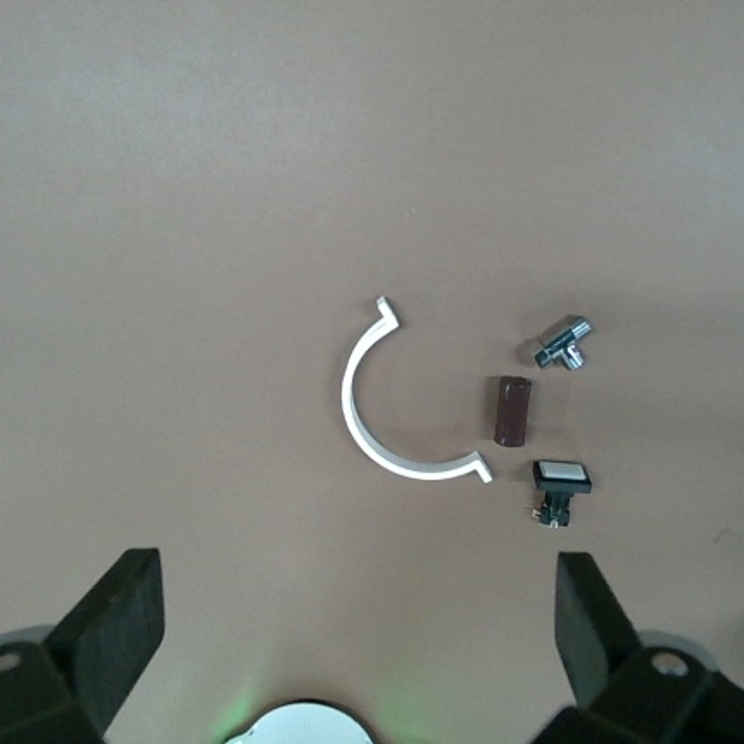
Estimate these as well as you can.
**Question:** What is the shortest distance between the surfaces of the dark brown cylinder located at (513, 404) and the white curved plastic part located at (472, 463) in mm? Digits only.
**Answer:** 21

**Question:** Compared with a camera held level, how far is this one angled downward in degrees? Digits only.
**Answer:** 74

